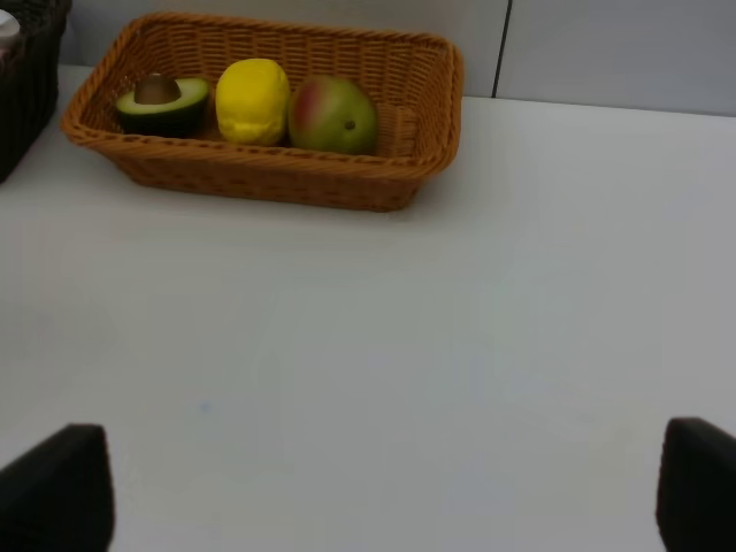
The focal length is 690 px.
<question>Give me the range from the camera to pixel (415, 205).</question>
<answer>541 mm.</answer>
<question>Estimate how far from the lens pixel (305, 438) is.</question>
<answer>393 mm.</answer>
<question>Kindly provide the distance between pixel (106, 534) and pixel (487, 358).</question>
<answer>341 mm.</answer>
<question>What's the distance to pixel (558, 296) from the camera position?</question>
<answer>474 mm.</answer>
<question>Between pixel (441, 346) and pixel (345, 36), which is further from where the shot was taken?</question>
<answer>Pixel (345, 36).</answer>
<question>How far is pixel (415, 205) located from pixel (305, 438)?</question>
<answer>222 mm.</answer>
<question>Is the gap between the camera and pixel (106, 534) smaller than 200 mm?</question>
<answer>Yep.</answer>
